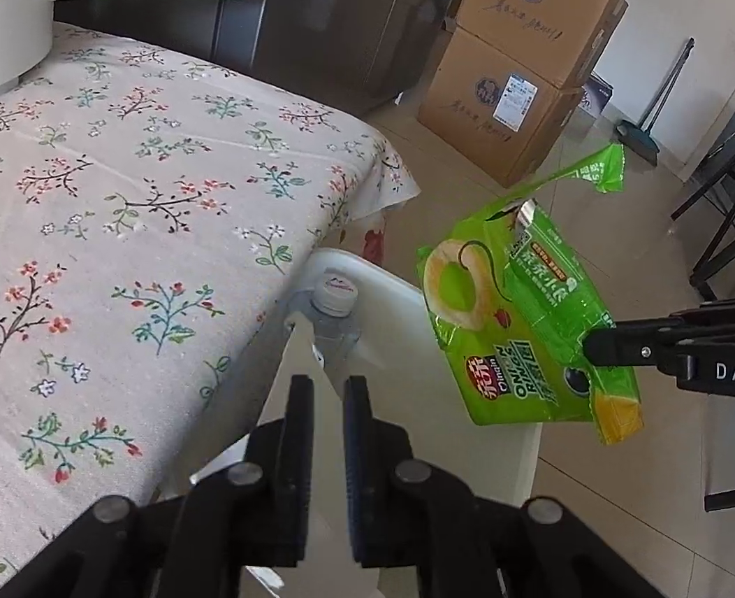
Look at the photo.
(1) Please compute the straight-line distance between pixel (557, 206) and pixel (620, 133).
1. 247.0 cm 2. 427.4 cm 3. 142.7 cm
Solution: 3
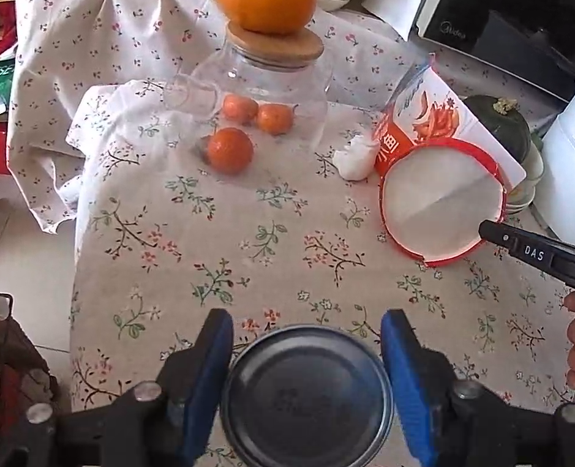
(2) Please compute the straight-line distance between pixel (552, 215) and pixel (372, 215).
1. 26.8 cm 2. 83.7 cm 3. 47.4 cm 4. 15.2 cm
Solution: 1
